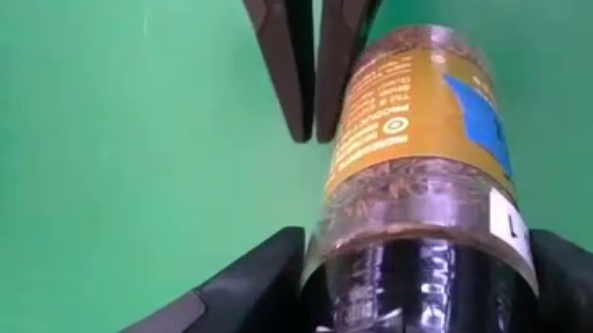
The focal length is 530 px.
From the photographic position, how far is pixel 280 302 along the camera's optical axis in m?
0.083

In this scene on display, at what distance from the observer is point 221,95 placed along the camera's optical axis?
0.245m

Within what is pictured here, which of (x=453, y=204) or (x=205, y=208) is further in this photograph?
(x=205, y=208)

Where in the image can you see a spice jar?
[415,173]

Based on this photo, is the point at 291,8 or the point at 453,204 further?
the point at 291,8

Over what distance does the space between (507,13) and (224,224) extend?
6.02 inches

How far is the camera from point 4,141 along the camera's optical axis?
0.876ft

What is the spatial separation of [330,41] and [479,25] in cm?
10.6

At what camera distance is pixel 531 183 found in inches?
8.11

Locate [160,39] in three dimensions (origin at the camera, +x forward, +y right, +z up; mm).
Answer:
(257, -62, 59)

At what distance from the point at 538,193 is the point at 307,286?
0.153 metres

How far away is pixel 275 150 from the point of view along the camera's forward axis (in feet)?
0.769

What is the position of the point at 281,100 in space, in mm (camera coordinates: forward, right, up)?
(159, -4, 20)

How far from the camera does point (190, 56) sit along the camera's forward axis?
0.252 metres

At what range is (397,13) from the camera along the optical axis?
0.758ft

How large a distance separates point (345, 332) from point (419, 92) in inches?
2.23

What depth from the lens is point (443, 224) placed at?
8.0cm

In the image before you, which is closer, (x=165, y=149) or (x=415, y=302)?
(x=415, y=302)
